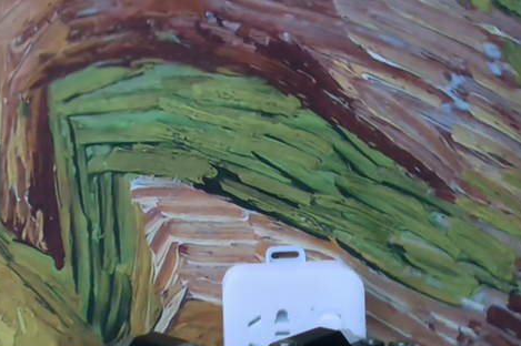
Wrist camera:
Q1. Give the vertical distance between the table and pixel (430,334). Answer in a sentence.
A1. It's 0 mm up.

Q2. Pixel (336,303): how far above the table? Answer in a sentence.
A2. It's 28 mm up.

